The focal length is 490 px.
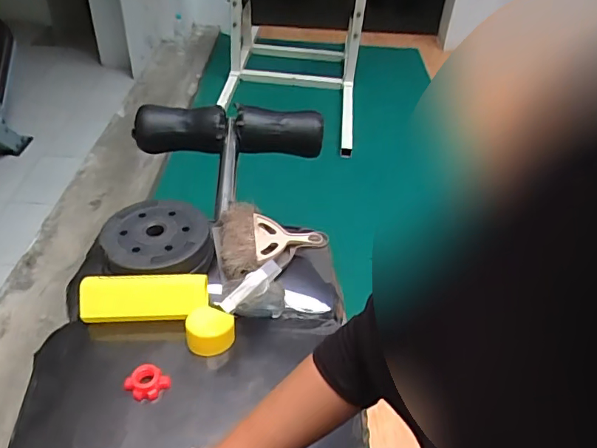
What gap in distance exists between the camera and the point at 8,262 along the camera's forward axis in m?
1.999

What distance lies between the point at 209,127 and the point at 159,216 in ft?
1.575

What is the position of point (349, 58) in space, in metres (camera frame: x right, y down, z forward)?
(0.233, -0.758, 2.282)

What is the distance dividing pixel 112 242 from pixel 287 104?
1723 millimetres

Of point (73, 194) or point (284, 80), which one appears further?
point (284, 80)

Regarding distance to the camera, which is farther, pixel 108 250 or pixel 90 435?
pixel 108 250

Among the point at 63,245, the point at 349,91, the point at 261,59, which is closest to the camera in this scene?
the point at 63,245

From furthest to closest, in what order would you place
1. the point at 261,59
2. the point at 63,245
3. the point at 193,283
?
the point at 261,59 > the point at 63,245 > the point at 193,283

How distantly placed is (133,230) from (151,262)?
89 mm

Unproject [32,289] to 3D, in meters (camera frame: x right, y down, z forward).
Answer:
(-0.818, 0.201, 1.477)

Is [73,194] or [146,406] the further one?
[73,194]

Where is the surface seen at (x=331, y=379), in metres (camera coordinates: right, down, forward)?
(0.027, 0.130, 0.415)

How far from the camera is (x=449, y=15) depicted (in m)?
2.404

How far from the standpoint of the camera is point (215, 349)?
653 mm

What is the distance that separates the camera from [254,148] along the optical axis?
1.266m

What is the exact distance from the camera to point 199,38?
2601mm

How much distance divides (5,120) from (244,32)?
123.3 cm

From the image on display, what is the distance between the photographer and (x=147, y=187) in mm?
1862

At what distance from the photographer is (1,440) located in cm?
113.3

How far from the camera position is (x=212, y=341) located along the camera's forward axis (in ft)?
2.125

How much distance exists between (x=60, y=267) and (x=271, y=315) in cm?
106.5

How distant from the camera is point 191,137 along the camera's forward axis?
4.103 ft

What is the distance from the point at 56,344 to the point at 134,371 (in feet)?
0.545
